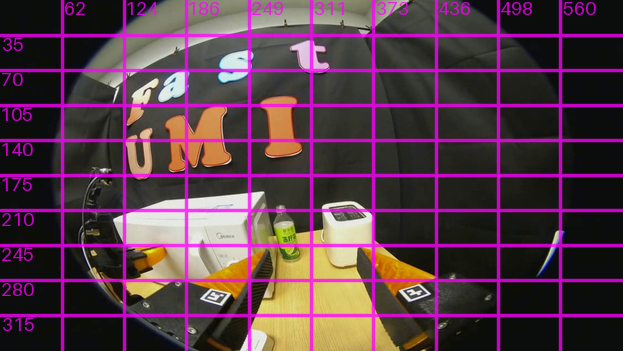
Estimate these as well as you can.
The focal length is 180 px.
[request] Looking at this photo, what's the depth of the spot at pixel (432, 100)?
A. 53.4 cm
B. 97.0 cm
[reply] A. 53.4 cm
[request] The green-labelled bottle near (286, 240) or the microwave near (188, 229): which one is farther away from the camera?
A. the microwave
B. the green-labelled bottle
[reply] B. the green-labelled bottle
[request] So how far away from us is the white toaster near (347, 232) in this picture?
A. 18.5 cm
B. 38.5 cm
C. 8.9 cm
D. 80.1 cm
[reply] B. 38.5 cm
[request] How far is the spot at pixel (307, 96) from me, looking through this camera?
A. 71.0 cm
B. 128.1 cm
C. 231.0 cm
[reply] A. 71.0 cm
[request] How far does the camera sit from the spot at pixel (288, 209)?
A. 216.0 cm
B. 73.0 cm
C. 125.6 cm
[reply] B. 73.0 cm
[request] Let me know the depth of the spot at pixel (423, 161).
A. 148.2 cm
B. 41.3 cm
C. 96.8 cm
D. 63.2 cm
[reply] D. 63.2 cm
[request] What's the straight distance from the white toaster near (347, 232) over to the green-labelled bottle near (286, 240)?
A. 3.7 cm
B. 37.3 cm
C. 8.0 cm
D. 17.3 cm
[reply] D. 17.3 cm
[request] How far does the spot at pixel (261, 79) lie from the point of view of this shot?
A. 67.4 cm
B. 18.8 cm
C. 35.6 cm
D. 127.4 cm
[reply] A. 67.4 cm
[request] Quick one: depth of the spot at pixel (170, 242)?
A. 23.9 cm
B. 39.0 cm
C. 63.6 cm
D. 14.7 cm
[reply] A. 23.9 cm
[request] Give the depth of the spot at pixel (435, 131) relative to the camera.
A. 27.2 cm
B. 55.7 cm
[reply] B. 55.7 cm
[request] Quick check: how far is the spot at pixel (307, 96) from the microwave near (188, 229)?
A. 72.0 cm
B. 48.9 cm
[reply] A. 72.0 cm
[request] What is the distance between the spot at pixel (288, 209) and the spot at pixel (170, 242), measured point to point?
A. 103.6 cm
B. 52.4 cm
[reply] B. 52.4 cm
